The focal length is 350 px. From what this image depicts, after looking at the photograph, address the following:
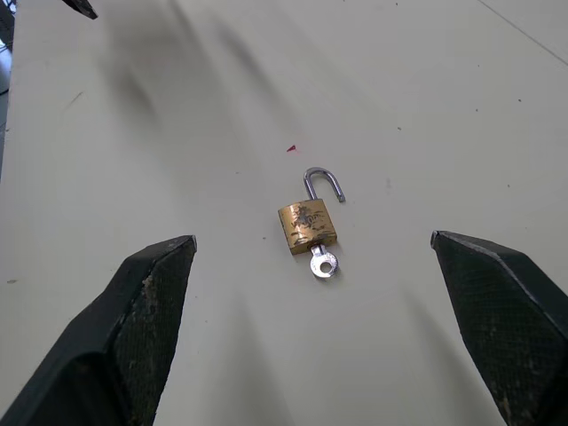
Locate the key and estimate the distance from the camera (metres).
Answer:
(321, 263), 0.174 metres

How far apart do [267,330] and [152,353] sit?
3.76 inches

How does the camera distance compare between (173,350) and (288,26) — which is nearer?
(173,350)

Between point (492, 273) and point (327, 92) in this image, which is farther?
point (327, 92)

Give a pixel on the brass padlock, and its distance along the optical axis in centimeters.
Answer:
(307,227), 17.3 centimeters

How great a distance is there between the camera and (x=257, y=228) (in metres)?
0.191

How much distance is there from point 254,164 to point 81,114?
0.131 metres

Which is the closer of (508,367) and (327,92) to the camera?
(508,367)

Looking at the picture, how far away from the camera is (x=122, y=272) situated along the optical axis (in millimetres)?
72

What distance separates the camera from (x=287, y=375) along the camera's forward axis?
0.150 m

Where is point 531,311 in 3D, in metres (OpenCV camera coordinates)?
(0.045, 0.017, 0.062)

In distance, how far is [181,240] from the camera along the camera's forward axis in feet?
0.313

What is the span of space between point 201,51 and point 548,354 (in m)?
0.291

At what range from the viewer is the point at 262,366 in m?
0.151

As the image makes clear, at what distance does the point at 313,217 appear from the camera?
0.578 feet

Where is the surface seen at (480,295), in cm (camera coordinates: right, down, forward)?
(4.5, 1.8, 7.8)

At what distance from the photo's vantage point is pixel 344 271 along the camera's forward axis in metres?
0.177

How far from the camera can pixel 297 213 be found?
0.580 ft

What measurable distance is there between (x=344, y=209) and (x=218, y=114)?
0.110 m
